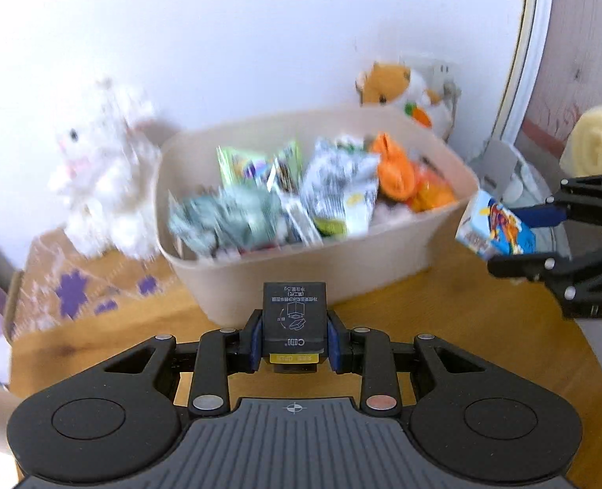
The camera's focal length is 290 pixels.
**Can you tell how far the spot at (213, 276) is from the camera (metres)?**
~0.194 metres.

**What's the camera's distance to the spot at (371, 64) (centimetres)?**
~41.1 centimetres.

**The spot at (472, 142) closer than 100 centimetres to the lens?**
Yes.

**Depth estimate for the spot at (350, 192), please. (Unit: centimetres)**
~26.0 centimetres.

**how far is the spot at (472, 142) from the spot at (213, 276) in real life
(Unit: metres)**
~0.749 metres.

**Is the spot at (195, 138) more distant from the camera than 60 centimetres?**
No.

